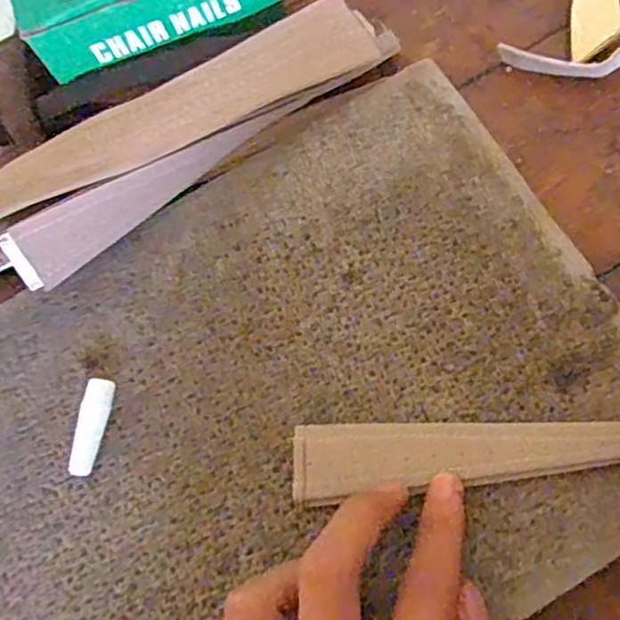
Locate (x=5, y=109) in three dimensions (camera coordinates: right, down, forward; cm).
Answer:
(-14.6, -9.8, 34.5)

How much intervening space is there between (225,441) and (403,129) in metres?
0.156

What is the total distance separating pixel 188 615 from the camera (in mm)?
258

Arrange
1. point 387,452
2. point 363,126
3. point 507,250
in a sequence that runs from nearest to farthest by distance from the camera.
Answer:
1. point 387,452
2. point 507,250
3. point 363,126

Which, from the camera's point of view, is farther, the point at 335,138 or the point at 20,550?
the point at 335,138

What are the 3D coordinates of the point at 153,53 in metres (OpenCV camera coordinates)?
(-0.075, -0.125, 0.336)

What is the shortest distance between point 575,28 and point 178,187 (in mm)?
206

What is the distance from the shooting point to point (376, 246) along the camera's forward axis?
0.290 meters

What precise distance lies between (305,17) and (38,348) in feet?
0.628

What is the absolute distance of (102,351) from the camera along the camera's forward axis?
0.296m

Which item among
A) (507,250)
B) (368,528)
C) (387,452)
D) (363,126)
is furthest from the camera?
(363,126)

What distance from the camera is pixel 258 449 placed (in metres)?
0.272

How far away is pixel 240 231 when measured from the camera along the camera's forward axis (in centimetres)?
30.3

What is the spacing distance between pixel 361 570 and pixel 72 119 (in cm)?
24.1

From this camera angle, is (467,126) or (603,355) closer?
(603,355)

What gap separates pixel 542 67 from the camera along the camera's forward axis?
31.5 cm

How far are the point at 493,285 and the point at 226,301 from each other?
11.2 cm

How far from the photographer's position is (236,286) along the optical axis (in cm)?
29.5

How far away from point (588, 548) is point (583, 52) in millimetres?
223

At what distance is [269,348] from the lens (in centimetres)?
28.5

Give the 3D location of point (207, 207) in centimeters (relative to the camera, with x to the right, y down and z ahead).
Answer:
(-4.5, -4.6, 30.7)

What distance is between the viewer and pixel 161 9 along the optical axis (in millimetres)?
327

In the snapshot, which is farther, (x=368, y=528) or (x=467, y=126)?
(x=467, y=126)
